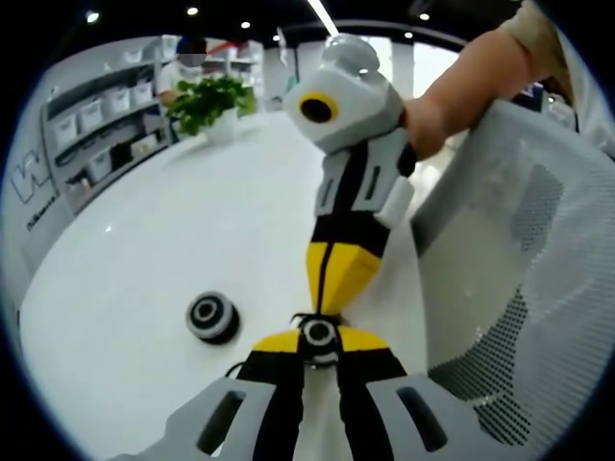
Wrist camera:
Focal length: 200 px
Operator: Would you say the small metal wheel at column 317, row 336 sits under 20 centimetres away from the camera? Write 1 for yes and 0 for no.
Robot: 1
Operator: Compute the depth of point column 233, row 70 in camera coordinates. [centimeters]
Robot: 264.9 centimetres.
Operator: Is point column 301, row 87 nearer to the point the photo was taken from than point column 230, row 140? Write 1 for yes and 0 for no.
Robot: 1
